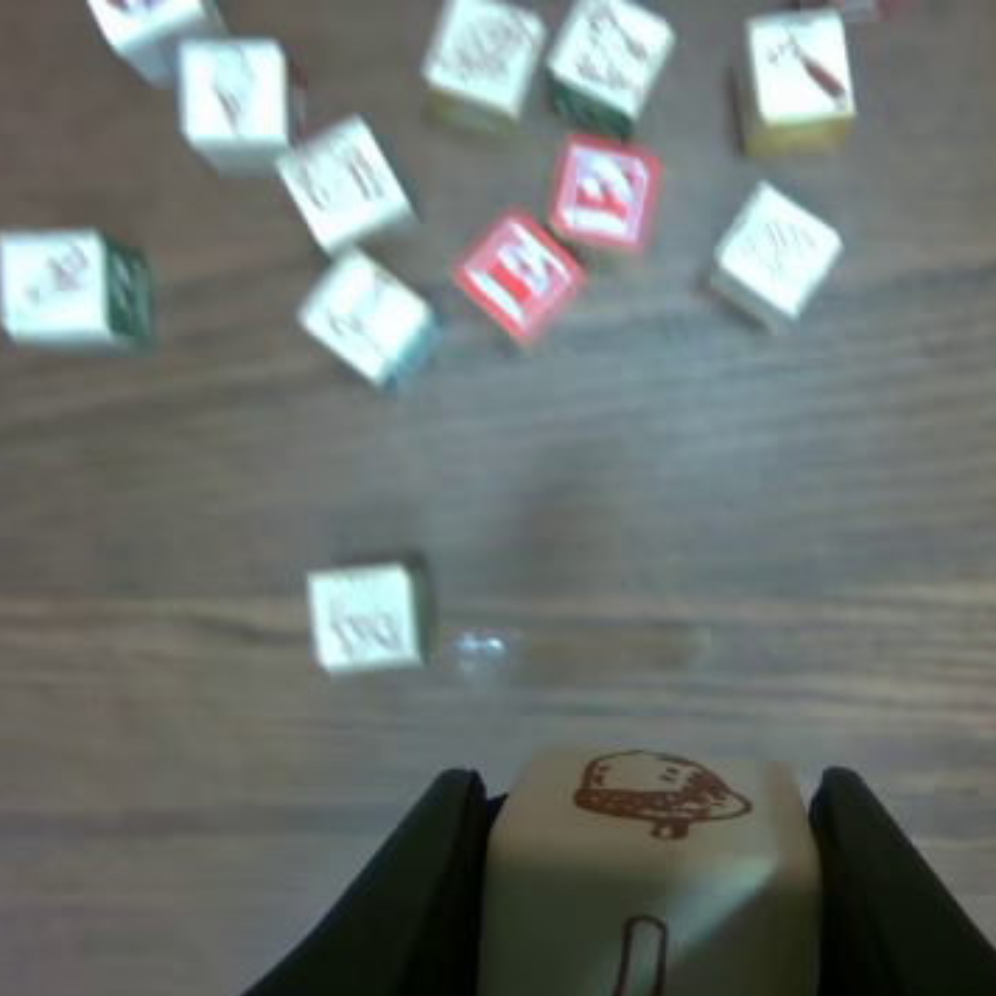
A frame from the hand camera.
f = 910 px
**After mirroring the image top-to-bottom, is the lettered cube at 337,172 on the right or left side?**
Left.

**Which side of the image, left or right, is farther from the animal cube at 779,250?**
Left.

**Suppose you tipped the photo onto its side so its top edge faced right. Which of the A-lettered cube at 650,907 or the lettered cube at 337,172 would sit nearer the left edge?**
The A-lettered cube.

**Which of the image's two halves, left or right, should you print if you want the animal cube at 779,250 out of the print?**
Left.

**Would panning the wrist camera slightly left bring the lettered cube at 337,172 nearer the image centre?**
Yes.

